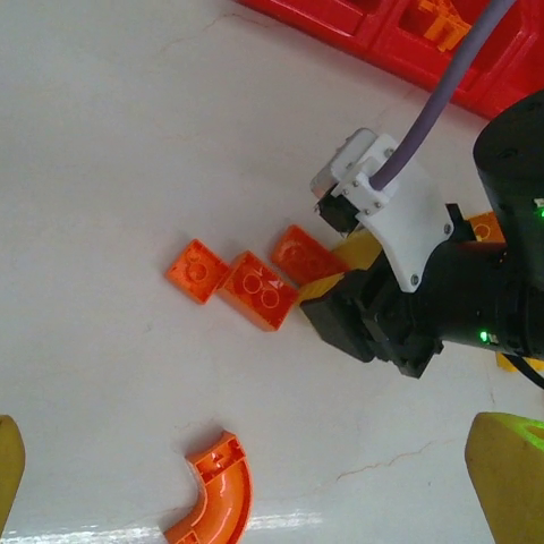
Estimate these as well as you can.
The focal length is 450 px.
the curved orange brick at (217, 520) relative to the jaws, all three axes please
No need to be exact.
Answer:
Left by 14 mm, then down by 182 mm, then forward by 108 mm
So how far away from us is the orange plate at (254, 289) in this picture? No need to be exact.
Answer:
Approximately 296 mm
How much left-right adjustment before the fingers are lined up with the orange plate at (254, 289)? No need to be exact.
Answer:
Right by 9 mm
